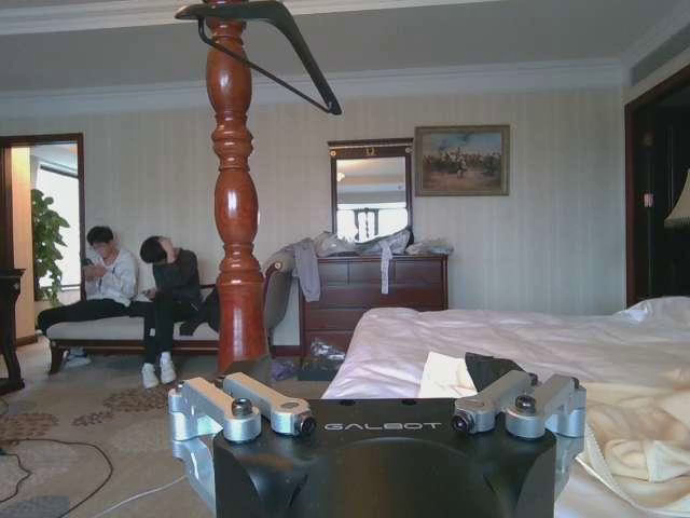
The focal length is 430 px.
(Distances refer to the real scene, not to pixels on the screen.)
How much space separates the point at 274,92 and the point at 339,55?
74.2cm

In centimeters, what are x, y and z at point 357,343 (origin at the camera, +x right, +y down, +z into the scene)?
(2.7, 22.3, 119.4)

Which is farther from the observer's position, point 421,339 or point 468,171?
point 468,171

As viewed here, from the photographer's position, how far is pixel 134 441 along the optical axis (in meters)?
2.015

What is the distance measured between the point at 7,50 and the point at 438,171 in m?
3.562

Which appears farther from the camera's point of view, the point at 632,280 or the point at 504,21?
the point at 632,280

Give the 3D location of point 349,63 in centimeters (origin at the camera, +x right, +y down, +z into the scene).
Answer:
(1.6, -169.9, 357.1)

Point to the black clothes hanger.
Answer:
(275,44)

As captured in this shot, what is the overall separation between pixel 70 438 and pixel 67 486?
50.8cm

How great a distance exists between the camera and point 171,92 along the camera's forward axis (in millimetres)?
3934

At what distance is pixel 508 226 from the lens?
3.676 metres

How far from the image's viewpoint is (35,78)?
12.232 feet

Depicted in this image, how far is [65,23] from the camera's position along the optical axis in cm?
297.9

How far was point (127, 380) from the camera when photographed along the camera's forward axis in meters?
3.045

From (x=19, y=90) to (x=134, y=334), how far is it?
8.958 feet

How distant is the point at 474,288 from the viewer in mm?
3704

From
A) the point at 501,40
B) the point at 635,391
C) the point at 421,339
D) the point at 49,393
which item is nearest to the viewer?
the point at 635,391

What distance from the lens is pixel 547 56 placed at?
11.498 feet
